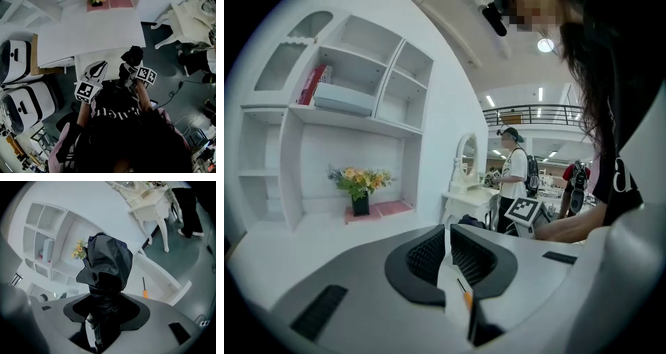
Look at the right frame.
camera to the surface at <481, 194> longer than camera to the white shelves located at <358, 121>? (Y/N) Y
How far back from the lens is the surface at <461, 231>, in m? 0.088 m
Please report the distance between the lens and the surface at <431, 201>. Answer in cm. 107.7 cm
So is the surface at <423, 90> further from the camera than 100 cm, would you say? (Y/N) N
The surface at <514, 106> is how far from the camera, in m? 3.481 m
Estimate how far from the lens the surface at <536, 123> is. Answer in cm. 280.3 cm
